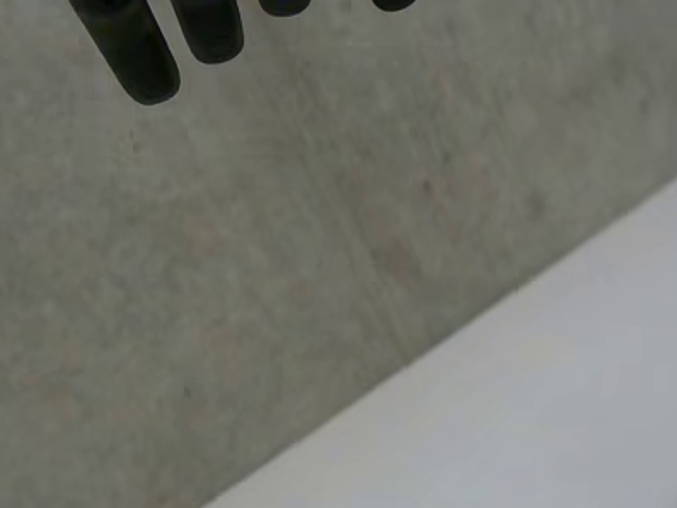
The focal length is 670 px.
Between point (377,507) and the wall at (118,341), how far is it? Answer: 27.7 centimetres
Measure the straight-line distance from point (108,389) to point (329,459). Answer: 20.6 centimetres
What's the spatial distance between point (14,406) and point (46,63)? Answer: 29.3 centimetres
